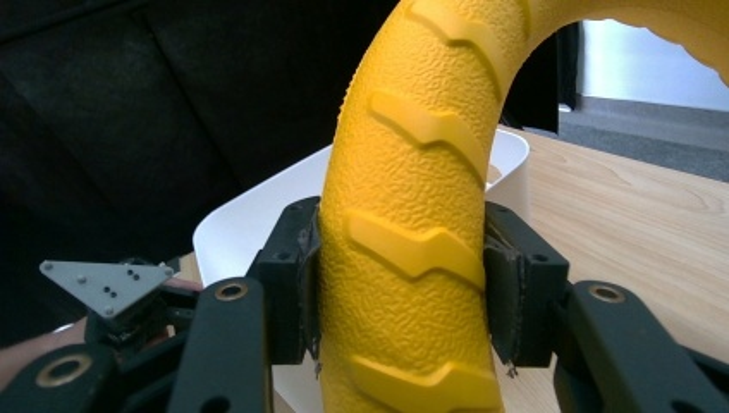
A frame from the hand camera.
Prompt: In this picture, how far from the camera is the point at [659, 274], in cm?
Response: roughly 31.7 cm

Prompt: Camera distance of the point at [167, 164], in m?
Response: roughly 1.198 m

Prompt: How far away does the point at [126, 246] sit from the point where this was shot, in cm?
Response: roughly 121.8 cm

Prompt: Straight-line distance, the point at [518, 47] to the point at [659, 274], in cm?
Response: roughly 33.1 cm

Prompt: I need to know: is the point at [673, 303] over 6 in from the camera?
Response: yep

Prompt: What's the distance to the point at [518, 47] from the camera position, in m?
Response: roughly 0.088 m

